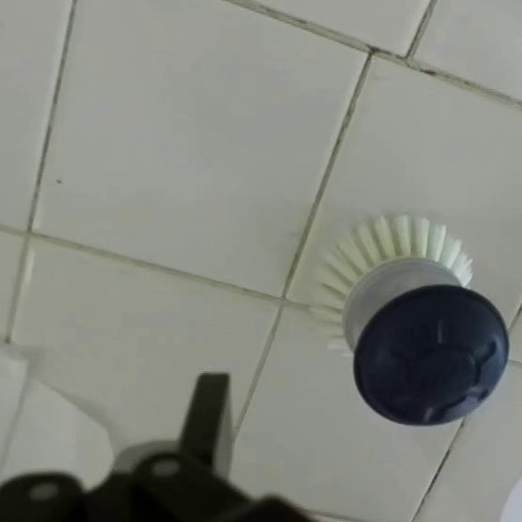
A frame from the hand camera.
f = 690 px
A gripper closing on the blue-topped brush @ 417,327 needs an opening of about 5 centimetres.
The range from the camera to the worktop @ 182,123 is 27 centimetres.
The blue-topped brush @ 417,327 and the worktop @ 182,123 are 12 centimetres apart.
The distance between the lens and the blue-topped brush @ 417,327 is 24 centimetres.
